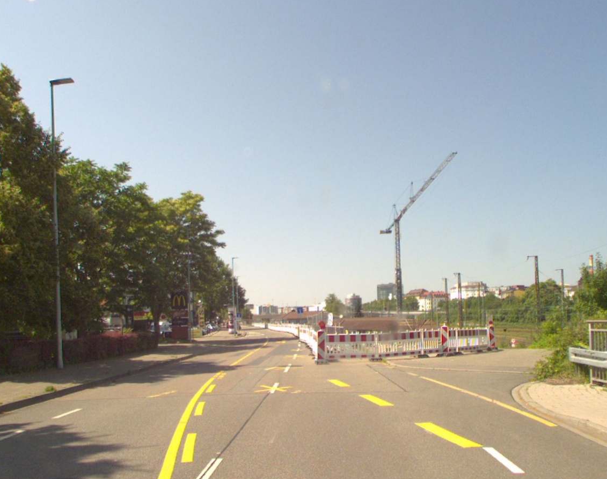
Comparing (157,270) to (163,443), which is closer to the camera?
(163,443)

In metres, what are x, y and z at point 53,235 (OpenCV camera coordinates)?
(-8.81, -0.09, 18.28)

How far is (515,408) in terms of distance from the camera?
8.24 meters

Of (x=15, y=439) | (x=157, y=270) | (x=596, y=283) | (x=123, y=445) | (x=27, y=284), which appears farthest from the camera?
(x=157, y=270)

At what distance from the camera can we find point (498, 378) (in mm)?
12311

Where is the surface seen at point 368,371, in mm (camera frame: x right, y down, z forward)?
(1902, 3874, 14974)

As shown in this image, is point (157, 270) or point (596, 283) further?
point (157, 270)

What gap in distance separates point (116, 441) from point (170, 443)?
32.4 inches

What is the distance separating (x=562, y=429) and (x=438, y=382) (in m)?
5.44

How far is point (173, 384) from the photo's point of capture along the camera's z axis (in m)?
13.2

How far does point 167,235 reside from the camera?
43789 millimetres

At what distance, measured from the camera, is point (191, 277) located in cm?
4657

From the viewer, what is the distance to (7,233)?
49.8 ft

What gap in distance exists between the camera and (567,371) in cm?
1128

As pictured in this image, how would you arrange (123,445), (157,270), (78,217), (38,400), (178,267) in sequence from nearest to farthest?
1. (123,445)
2. (38,400)
3. (78,217)
4. (157,270)
5. (178,267)

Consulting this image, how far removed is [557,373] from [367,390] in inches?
173

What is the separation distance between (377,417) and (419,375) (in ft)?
20.3

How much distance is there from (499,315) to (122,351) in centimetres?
2083

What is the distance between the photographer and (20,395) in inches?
445

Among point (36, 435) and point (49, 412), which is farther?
point (49, 412)

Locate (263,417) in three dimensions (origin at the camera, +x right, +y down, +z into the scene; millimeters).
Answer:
(-652, 2795, 7955)

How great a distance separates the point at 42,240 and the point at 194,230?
96.1ft

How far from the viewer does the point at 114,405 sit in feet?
32.0
